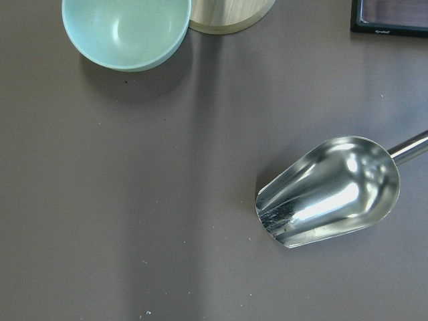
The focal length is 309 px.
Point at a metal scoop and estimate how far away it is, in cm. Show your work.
Location: (331, 193)
Opposite edges: (332, 138), (358, 229)
Size in pixels = √((358 - 332)² + (229 - 138)²) = 95 px
True size ≈ 9.9 cm
Depth = focal length · true size / size in pixels = 309 · 9.9 / 95 = 32.2 cm
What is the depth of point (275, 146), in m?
0.360
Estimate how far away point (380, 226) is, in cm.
35.1
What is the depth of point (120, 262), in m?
0.359
